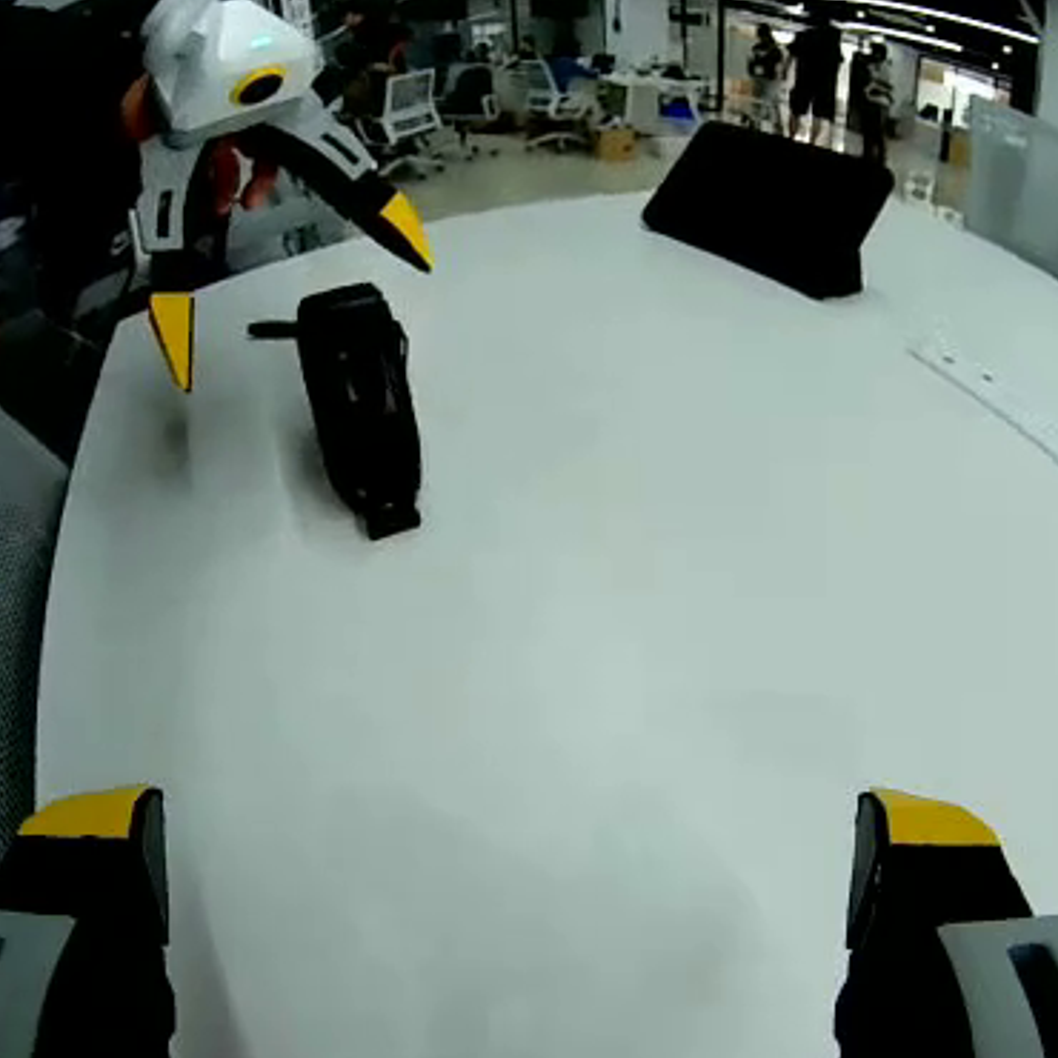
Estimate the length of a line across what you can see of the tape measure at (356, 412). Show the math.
True size ≈ 5.1 cm
Edges: (314, 436), (410, 384)
Size in pixels = sqrt((410 - 314)^2 + (436 - 384)^2) = 109 px
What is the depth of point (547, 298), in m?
0.41
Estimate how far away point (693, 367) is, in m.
0.33
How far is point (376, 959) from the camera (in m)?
0.13
